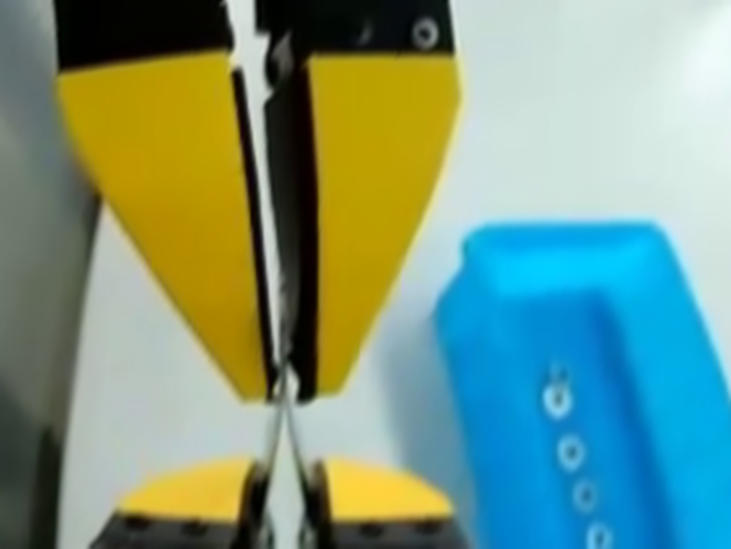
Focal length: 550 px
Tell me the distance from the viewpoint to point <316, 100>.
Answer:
It's roughly 7.1 centimetres from the lens.
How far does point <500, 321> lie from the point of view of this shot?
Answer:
I'd estimate 20.6 centimetres.
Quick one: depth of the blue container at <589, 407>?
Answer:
Depth: 25.8 centimetres.
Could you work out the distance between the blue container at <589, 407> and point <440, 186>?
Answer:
Approximately 14.6 centimetres.
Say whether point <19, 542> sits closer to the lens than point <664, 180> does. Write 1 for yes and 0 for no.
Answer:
1
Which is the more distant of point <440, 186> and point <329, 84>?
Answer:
My answer is point <440, 186>.
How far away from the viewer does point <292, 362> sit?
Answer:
It's about 8.5 centimetres away.
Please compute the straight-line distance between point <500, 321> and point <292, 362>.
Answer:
13.6 centimetres or so.
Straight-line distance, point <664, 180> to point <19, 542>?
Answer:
Around 45.5 centimetres.
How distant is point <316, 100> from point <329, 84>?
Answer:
Around 0.3 centimetres, point to point.
